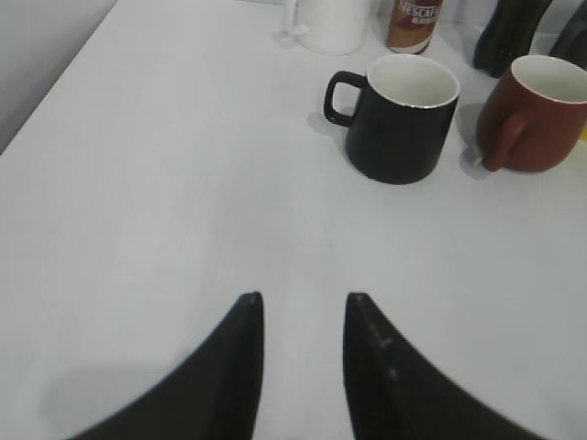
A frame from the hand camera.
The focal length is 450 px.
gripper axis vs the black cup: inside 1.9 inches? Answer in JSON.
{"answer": false}
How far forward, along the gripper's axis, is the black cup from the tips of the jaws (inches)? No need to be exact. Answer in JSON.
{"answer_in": 11}
